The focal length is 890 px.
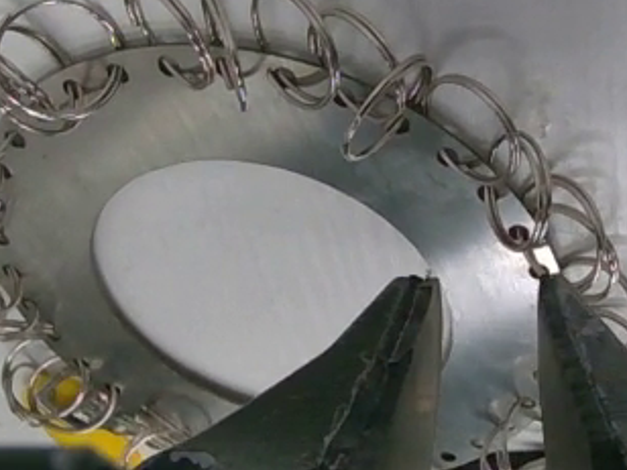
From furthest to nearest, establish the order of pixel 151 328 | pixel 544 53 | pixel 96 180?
1. pixel 151 328
2. pixel 96 180
3. pixel 544 53

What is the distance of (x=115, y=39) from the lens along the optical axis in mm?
157

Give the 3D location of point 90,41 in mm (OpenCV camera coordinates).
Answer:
(-37, -33, 160)

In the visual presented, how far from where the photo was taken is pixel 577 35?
126 millimetres

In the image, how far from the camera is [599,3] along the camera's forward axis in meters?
0.121

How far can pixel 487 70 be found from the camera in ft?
0.446

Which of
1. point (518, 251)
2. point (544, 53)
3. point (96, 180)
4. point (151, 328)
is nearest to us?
point (544, 53)

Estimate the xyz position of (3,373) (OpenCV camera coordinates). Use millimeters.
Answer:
(-75, 34, 242)

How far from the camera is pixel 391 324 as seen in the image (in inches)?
4.56

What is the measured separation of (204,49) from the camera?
0.493ft

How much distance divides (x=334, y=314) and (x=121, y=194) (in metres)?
0.049

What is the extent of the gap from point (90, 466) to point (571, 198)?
0.407 feet

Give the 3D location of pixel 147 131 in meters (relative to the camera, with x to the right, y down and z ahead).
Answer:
(-0.029, -0.019, 0.170)

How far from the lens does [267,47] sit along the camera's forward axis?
0.147m

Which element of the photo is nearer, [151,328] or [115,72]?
[115,72]

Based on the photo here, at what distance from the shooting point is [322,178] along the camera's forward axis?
0.163 meters

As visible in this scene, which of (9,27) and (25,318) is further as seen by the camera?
(25,318)

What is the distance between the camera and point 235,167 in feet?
0.554

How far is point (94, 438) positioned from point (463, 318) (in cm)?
12.4

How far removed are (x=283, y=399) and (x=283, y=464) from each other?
2.0cm

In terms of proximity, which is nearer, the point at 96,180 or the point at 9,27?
the point at 9,27

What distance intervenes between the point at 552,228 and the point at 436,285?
0.029 metres
